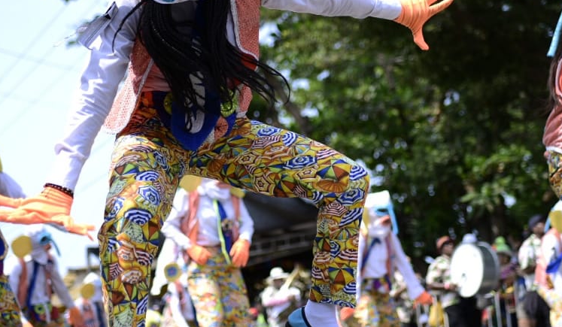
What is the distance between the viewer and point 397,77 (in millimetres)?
17024

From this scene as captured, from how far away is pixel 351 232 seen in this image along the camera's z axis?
4439mm

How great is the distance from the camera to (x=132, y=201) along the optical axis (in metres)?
4.07

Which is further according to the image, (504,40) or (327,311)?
(504,40)

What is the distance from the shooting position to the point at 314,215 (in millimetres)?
19064

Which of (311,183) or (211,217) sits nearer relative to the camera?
(311,183)

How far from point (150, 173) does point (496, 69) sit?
10948mm

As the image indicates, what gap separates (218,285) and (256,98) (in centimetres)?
1288

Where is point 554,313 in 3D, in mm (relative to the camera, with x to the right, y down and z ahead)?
(3002, 1646, 11232)

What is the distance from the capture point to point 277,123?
19.0 meters

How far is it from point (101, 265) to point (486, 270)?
9.78m

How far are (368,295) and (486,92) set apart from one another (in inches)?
189

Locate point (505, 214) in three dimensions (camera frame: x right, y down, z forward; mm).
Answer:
(4154, 945, 18873)

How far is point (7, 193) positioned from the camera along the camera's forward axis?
26.9ft

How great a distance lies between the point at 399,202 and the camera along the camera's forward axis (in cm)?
1976

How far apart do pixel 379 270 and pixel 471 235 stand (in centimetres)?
254

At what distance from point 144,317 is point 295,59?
18.6 m

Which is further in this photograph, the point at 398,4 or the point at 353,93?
the point at 353,93

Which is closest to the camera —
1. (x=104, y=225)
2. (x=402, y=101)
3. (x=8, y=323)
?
(x=104, y=225)

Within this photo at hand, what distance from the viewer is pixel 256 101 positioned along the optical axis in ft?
70.4

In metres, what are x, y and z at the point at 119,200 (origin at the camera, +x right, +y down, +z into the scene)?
(-0.64, 0.15, 4.09)

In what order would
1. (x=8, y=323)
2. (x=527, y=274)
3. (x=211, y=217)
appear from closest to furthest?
(x=8, y=323) → (x=211, y=217) → (x=527, y=274)

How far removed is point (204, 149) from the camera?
14.6 feet
